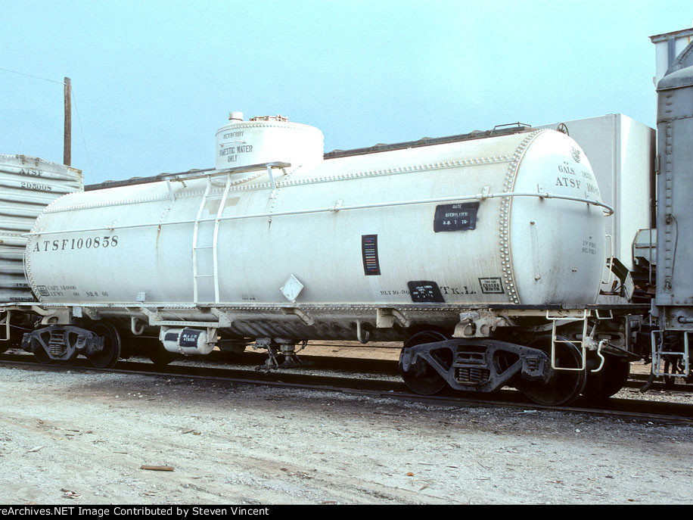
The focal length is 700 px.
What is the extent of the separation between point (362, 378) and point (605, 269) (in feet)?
15.4

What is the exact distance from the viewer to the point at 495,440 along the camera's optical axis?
7.27m

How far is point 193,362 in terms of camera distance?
16042mm

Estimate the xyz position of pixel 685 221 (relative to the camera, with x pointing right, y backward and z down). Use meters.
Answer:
(3.66, -7.65, -0.42)

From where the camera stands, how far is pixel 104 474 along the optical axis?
228 inches

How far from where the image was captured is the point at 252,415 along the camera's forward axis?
344 inches

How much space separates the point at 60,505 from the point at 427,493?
2.65m

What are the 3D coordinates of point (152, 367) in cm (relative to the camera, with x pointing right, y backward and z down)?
(-404, -1453, 223)

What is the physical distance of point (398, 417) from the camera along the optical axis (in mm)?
8534

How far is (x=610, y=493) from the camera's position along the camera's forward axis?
534 centimetres

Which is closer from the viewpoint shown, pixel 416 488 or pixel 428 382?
pixel 416 488

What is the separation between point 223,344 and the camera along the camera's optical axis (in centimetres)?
1237

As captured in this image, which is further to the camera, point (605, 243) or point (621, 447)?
point (605, 243)

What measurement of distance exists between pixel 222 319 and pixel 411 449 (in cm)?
510

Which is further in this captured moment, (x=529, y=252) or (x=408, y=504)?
(x=529, y=252)

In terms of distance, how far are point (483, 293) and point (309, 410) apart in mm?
2693

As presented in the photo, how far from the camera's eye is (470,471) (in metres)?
5.98

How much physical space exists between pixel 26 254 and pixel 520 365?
10.2 metres

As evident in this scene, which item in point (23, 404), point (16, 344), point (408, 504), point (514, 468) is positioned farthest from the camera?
point (16, 344)

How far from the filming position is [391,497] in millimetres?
5201

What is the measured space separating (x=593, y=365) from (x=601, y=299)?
1533 millimetres

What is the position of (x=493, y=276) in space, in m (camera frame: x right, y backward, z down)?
(1.81, -8.65, 0.20)

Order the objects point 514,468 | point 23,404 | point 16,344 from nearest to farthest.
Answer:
1. point 514,468
2. point 23,404
3. point 16,344
